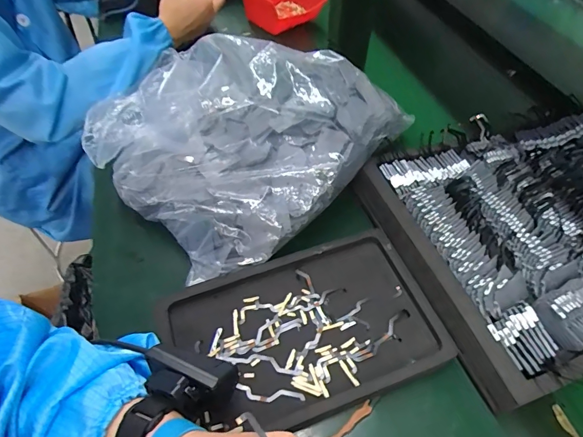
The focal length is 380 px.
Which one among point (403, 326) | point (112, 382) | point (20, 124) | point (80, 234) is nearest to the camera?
point (112, 382)

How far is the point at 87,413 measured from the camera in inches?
10.72

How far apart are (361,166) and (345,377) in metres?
0.240

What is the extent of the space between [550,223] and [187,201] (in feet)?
1.314

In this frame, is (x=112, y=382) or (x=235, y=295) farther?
(x=235, y=295)

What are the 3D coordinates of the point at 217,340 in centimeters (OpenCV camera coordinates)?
(-7.2, 11.9, 37.2)

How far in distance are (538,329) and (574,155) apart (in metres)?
0.272

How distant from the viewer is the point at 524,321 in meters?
0.328

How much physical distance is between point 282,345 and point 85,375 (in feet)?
0.536

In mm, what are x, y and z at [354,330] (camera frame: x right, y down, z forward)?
(61, 109, 369)

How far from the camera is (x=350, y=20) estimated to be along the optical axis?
0.595 metres

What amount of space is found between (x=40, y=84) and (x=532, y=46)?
1229mm

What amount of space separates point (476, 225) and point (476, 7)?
884 millimetres

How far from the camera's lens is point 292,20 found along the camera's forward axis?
958mm

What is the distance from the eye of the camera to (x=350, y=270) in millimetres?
414

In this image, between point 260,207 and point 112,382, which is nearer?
point 112,382

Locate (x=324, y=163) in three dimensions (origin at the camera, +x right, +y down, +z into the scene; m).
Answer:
(0.036, -0.060, 0.420)

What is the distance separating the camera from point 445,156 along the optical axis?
1.593 ft

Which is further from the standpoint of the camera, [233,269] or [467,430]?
[233,269]

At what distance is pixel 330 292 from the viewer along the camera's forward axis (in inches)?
15.60

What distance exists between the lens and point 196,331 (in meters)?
0.379

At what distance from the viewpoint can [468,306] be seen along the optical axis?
1.141 feet

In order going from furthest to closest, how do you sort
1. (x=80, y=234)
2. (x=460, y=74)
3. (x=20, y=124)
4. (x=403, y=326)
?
(x=80, y=234), (x=460, y=74), (x=20, y=124), (x=403, y=326)
